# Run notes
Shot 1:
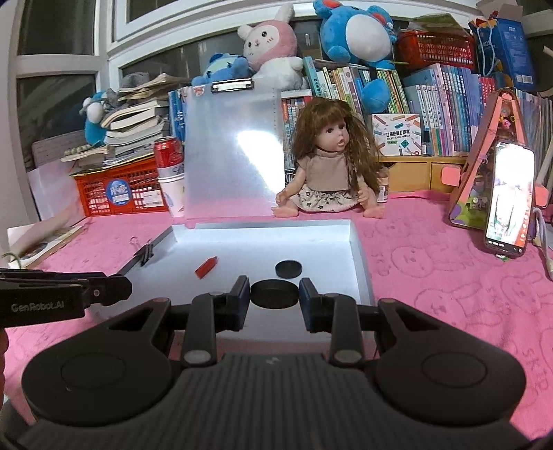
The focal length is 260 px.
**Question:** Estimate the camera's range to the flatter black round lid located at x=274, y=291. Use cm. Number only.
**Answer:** 14.9

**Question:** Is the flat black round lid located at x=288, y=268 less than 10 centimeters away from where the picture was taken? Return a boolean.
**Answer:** False

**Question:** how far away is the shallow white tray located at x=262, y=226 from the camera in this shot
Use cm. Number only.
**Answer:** 39.8

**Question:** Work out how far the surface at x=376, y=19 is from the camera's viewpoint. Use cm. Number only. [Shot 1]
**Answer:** 47.6

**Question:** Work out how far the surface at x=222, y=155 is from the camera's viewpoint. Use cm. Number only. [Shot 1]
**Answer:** 54.6

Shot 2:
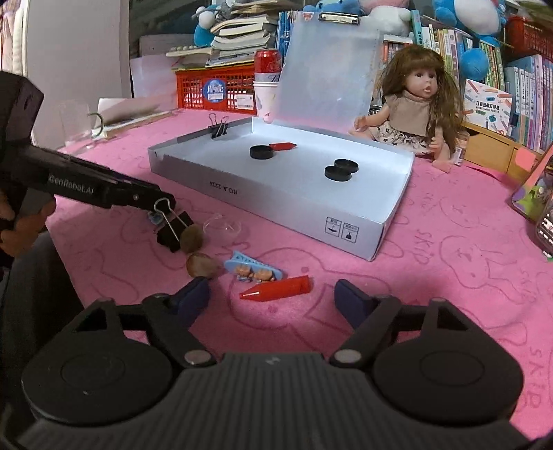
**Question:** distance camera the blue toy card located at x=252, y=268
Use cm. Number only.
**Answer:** 16.9

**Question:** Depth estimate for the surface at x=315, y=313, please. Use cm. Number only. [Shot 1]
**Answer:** 9.6

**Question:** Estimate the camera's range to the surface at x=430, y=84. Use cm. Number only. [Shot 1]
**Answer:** 46.4

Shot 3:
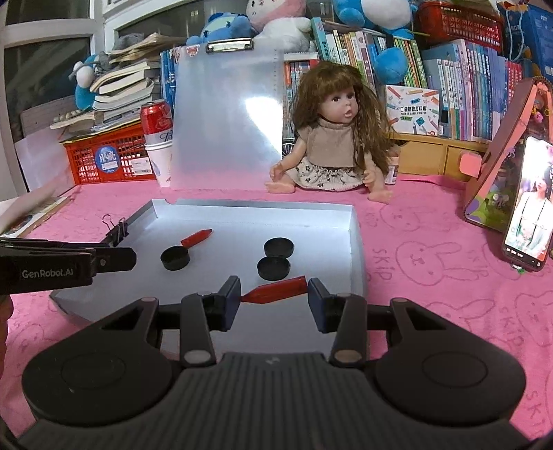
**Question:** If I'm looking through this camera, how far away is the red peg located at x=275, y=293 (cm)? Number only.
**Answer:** 14.7

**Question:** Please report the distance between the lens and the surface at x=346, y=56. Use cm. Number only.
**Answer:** 45.4

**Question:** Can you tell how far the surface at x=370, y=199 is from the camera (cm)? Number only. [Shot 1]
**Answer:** 46.5

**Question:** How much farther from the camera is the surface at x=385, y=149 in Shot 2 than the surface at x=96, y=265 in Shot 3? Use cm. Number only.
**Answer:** 20.7

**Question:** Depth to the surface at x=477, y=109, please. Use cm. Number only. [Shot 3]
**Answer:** 39.7

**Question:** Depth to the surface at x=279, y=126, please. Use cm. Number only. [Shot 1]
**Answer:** 53.5

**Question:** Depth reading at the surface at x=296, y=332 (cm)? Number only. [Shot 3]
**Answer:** 19.7

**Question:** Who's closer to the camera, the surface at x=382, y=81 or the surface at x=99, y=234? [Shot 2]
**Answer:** surface at x=99, y=234

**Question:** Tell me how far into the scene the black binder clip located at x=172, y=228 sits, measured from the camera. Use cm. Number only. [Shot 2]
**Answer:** 19.9

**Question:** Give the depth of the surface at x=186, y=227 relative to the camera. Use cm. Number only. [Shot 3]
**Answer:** 34.8

